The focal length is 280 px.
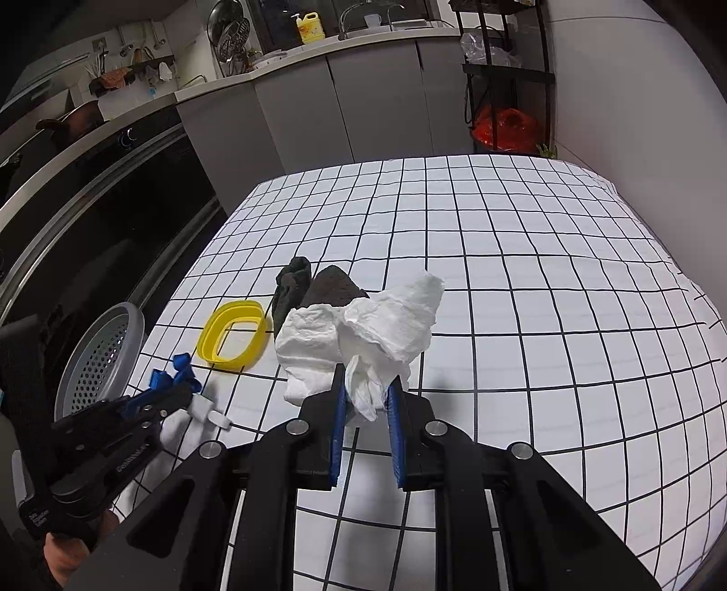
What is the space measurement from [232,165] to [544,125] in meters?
1.073

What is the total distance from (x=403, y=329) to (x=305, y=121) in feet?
4.107

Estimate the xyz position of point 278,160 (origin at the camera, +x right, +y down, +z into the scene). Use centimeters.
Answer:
(-41.3, -71.6, 115.8)

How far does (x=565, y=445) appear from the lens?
132 mm

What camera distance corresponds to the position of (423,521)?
0.417 ft

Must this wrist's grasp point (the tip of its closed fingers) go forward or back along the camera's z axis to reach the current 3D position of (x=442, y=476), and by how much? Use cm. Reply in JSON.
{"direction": "back", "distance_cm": 6.8}

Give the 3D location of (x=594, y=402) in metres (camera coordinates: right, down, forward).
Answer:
(0.165, 0.067, 0.142)

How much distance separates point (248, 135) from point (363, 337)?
1178mm

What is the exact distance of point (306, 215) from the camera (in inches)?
15.61

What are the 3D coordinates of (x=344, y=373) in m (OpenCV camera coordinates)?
(-0.009, 0.026, 0.113)

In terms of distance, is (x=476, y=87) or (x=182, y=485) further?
(x=476, y=87)

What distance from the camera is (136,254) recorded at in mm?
517

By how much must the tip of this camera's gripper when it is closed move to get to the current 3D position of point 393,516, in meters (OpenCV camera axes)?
(0.016, 0.086, 0.004)

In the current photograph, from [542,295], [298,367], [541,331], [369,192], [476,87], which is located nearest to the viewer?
[298,367]

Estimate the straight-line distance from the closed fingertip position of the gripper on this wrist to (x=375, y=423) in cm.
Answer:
6.3

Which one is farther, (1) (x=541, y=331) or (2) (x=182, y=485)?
(1) (x=541, y=331)

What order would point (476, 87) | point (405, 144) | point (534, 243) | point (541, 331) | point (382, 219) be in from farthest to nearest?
point (405, 144)
point (476, 87)
point (382, 219)
point (534, 243)
point (541, 331)

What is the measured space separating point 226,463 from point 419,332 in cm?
9.8

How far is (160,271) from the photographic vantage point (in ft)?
1.975

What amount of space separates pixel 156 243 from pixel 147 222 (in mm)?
65

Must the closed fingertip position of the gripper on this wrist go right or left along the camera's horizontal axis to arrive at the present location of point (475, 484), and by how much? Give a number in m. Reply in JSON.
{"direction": "right", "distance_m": 0.026}

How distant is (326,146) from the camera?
1.102 m

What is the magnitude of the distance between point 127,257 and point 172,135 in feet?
1.297

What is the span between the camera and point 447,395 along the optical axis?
180 millimetres

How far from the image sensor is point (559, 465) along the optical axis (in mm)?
125

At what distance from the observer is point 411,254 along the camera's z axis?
283 mm

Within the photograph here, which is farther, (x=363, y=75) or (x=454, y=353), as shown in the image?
(x=363, y=75)
